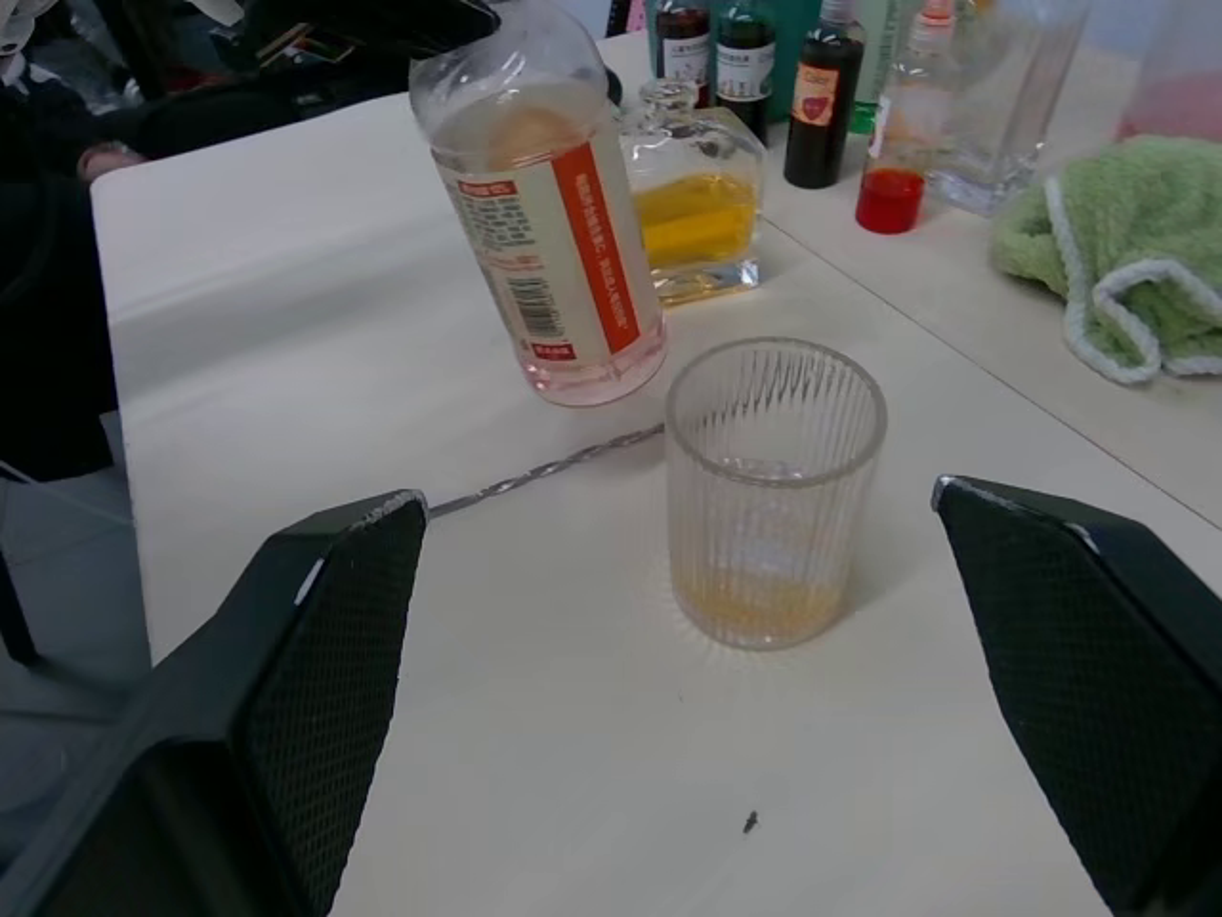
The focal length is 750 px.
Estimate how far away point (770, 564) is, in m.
0.240
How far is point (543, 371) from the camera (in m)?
0.294
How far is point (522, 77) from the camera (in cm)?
22.7
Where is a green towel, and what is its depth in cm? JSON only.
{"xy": [1121, 234], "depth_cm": 36.3}
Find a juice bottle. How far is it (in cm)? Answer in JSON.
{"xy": [510, 106], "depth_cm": 22.7}
